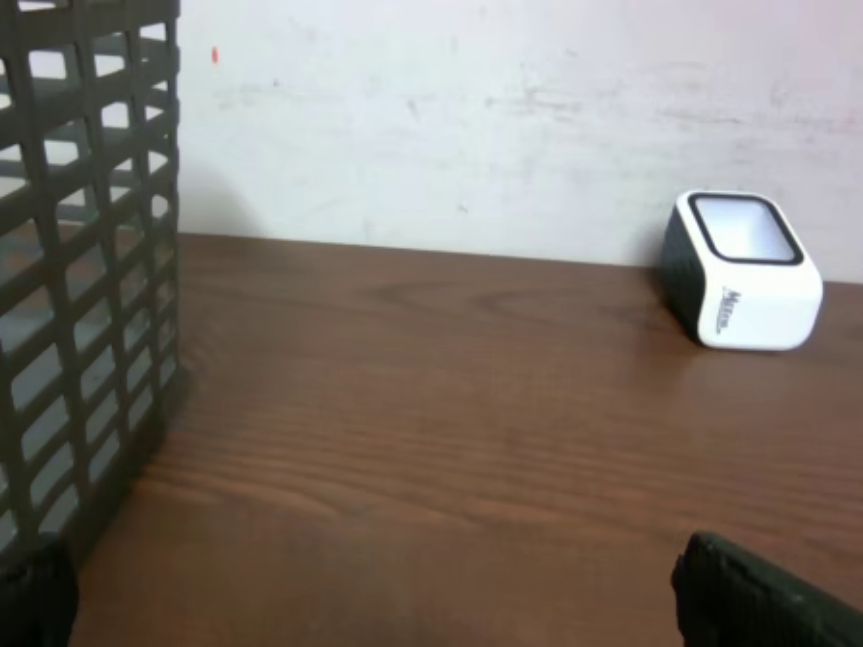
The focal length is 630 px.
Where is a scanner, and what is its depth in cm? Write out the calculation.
Location: (742, 270)
Edges: (657, 270), (817, 270)
Span in the image = 817 - 657 = 160 px
Actual span ~ 11.8 cm
Distance from the camera = focal length * actual span / span in the image = 630 * 11.8 / 160 = 46.5 cm
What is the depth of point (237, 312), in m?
0.495
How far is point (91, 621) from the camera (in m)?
0.263
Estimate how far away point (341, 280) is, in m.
0.551
